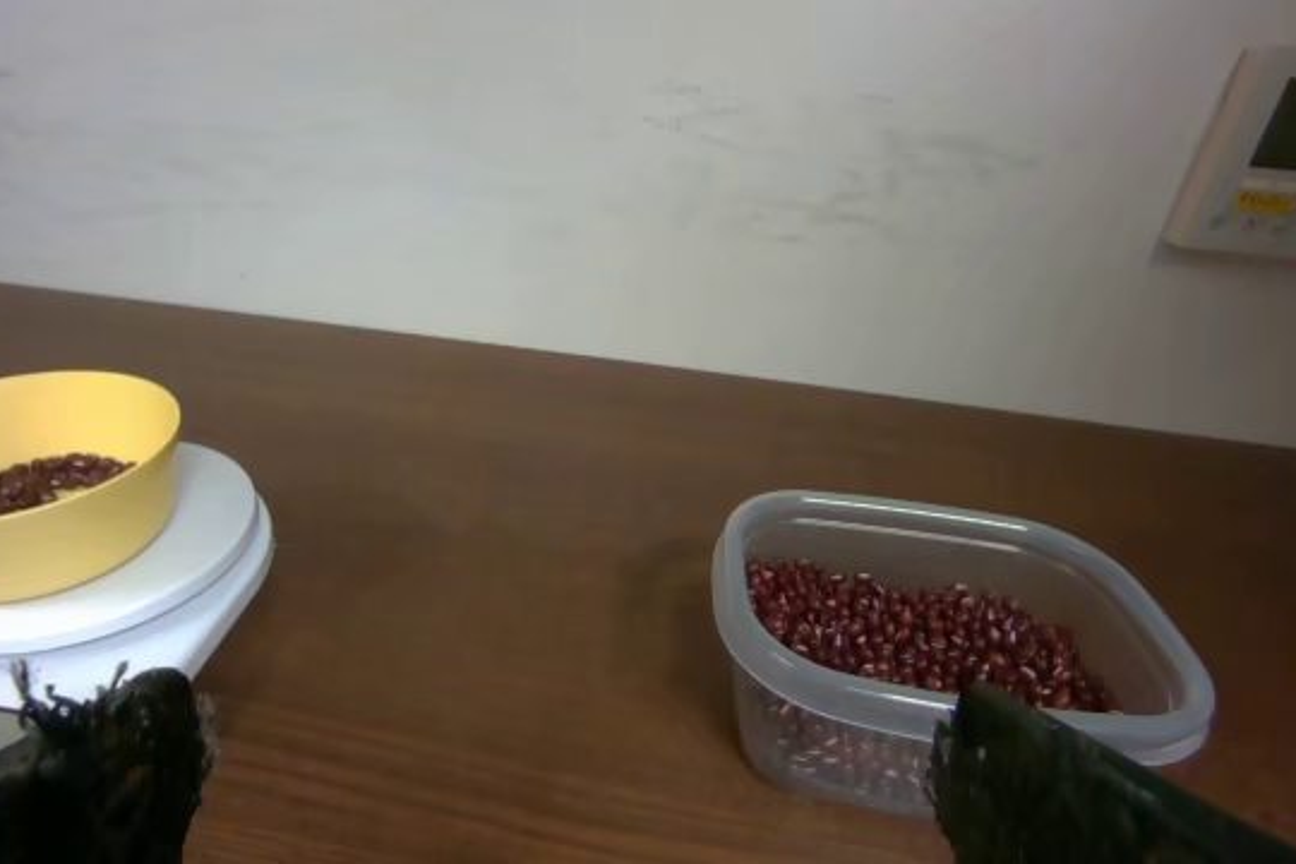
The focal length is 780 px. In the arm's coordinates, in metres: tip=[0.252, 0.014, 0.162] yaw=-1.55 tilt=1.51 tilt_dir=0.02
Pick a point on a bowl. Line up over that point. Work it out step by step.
Bowl: at (1, 560)
Spot straight below the gripper: below the picture
Gap right in the picture ≈ -0.196 m
Gap up in the picture ≈ 0.145 m
Picture right, in the arm's axes = (cos(yaw), sin(yaw)) = (cos(-1.55), sin(-1.55)) = (0.021, -1.000)
Picture up, in the arm's axes = (-sin(yaw), cos(yaw)) = (1.000, 0.021)
Move = gap right · picture right + gap up · picture up = -0.196 · (0.021, -1.000) + 0.145 · (1.000, 0.021) = (0.141, 0.199) m
New position = tip + move = (0.252, 0.014) + (0.141, 0.199) = (0.393, 0.213) m
Length of the move = √(0.141² + 0.199²) = 0.244 m
Lined up to begin with (within 0.02 m)? 0.244 ≥ 0.02, so no
